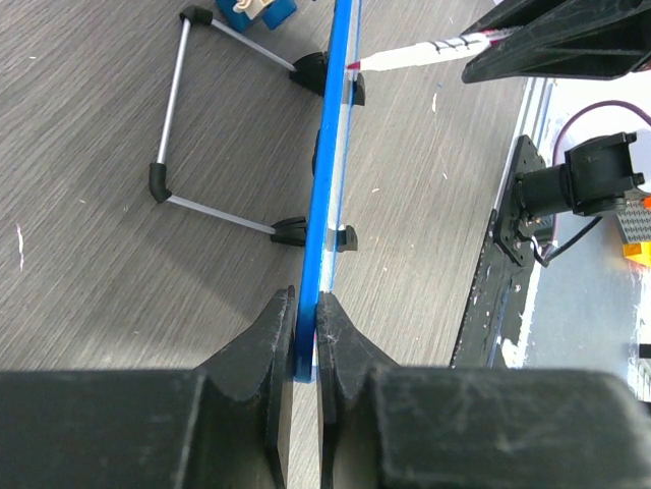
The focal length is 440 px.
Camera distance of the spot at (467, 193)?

541 mm

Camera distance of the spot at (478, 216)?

548 mm

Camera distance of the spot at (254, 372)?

77 mm

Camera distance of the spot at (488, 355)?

510 mm

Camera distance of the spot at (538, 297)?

612 mm

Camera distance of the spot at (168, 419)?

32 mm

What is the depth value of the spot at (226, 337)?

305 mm

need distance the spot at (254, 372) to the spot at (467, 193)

506 mm

